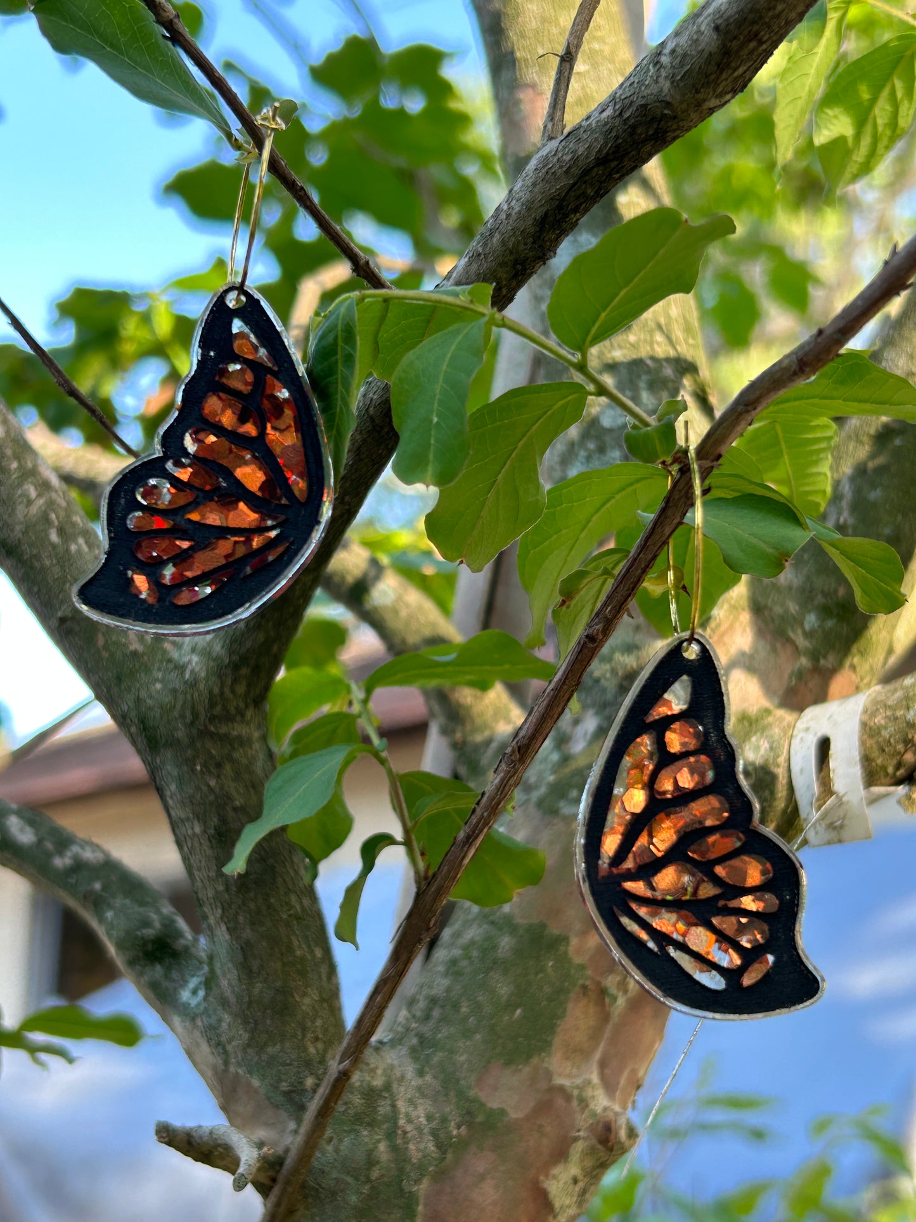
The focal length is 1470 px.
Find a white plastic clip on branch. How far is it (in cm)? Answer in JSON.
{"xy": [844, 772], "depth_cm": 25.5}
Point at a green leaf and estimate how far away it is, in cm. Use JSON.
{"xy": [628, 274], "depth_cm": 18.0}
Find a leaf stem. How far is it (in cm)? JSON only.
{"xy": [527, 335], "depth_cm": 18.1}
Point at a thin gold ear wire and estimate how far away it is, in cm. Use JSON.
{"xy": [695, 541], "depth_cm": 18.7}
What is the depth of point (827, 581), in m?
0.300
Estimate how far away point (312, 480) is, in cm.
19.2
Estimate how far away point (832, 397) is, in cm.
20.0
